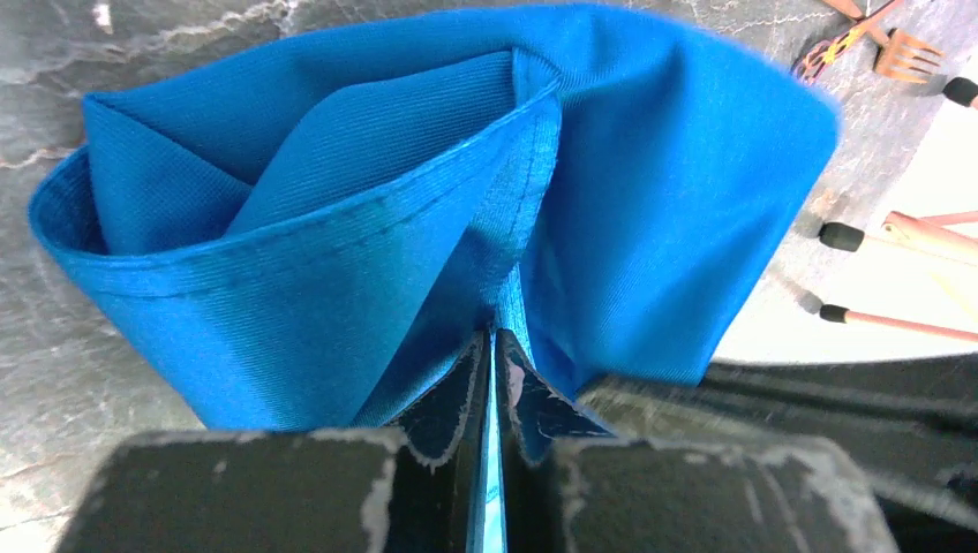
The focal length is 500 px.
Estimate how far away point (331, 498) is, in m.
0.031
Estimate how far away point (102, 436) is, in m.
0.092
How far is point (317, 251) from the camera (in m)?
0.074
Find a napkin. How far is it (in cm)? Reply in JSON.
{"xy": [646, 207], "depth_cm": 10.9}
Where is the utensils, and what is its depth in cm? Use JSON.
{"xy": [893, 52], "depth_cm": 29.0}
